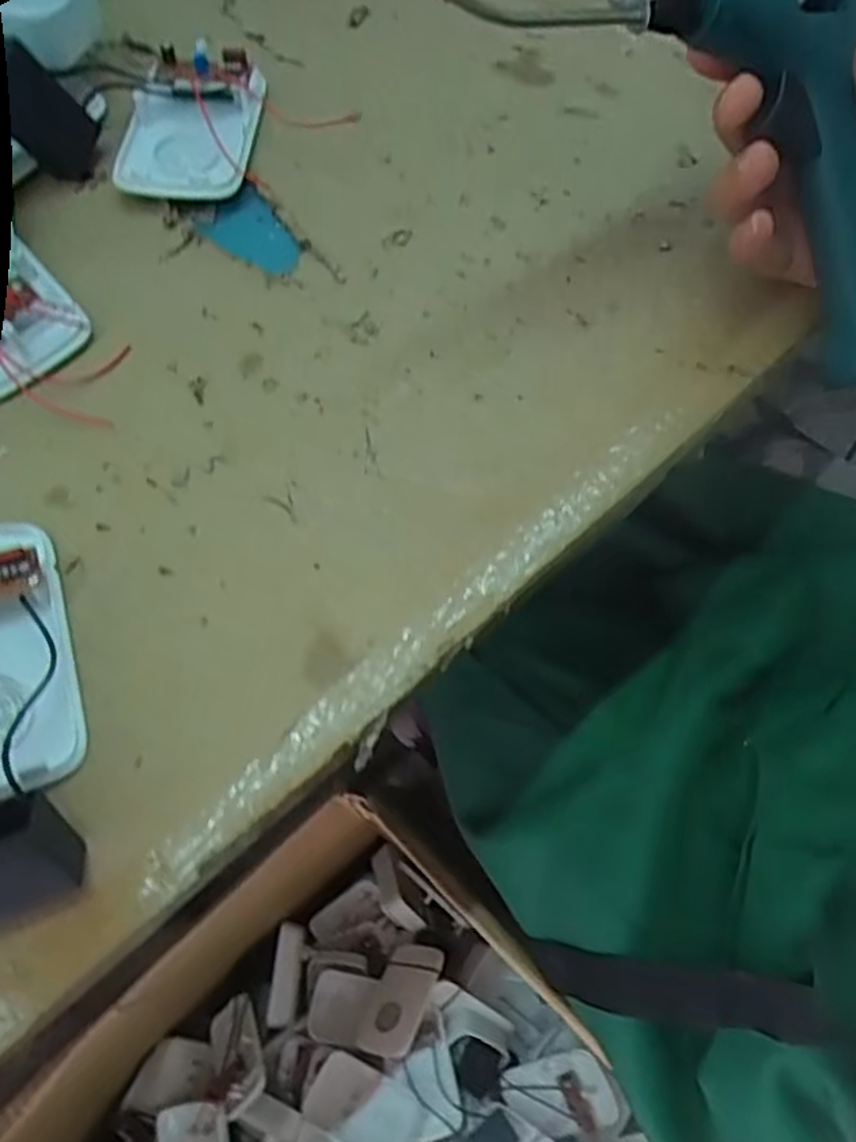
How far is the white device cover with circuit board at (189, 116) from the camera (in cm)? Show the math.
Endpoints: (245, 52), (119, 191)
Physical span ≈ 9.0 cm
Span in pixels = sqrt((245 - 119)^2 + (191 - 52)^2) = 188 px
Focal length ≈ 770 px
Depth = focal length * physical span / span in pixels = 770 * 9.0 / 188 = 36.9 cm
